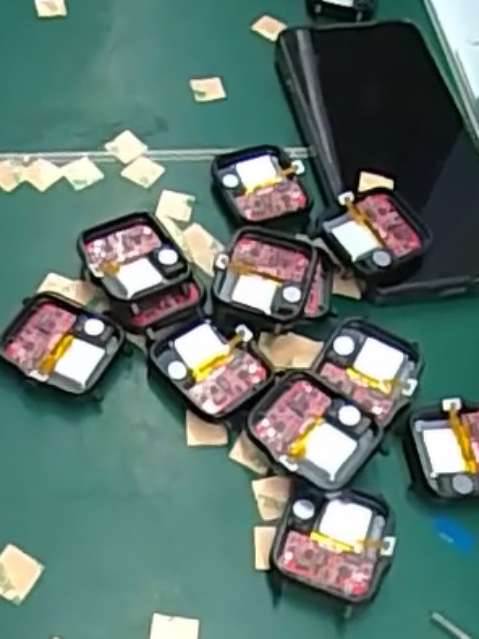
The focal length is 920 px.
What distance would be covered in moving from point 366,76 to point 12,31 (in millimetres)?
186

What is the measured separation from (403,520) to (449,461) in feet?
0.10

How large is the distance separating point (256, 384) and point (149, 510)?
0.06m

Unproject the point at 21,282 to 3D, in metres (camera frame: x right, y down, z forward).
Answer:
(-0.090, -0.015, 0.376)

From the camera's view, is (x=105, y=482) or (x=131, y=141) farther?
(x=131, y=141)

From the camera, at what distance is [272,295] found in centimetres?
37.1

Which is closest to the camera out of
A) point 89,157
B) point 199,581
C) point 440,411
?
point 199,581

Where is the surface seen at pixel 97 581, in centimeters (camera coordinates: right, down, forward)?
(-4.8, 8.8, 31.3)

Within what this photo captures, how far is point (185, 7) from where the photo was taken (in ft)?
1.58

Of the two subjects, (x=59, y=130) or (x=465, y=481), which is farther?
(x=59, y=130)

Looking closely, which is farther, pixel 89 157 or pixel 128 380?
pixel 89 157

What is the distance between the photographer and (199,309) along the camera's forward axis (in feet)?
1.20

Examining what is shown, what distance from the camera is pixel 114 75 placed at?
0.45 metres

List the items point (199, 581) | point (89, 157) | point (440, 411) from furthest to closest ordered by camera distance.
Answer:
point (89, 157), point (440, 411), point (199, 581)

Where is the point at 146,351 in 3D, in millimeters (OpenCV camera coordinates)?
(-37, 13, 363)

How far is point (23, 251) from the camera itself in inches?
15.07

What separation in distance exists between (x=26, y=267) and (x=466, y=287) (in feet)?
0.61

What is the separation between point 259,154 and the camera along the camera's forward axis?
16.50 inches

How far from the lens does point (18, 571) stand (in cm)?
31.3

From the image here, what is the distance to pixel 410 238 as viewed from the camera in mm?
390

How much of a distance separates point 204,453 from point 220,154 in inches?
5.80

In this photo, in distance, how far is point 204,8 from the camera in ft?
1.59

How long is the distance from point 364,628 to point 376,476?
0.05 m
